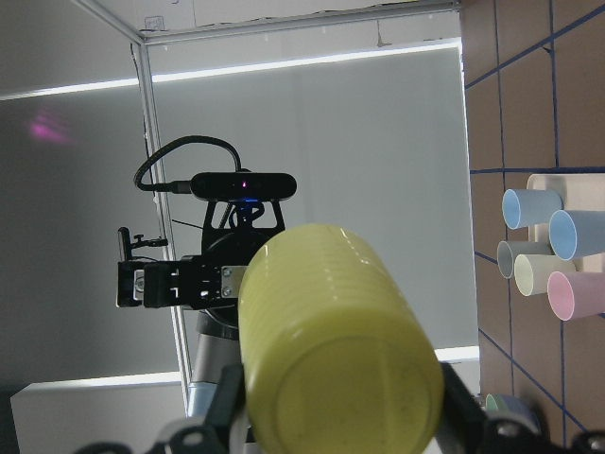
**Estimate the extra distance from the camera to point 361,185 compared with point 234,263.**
Around 1.91 m deeper.

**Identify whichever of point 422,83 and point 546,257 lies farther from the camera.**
It would be point 422,83.

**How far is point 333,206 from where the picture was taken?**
Roughly 2.23 m.

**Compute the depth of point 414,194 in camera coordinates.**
2.19 m or so.

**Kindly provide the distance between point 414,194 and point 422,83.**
0.53 m

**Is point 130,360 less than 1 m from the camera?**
No

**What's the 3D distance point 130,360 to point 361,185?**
Somewhere around 1.55 m.

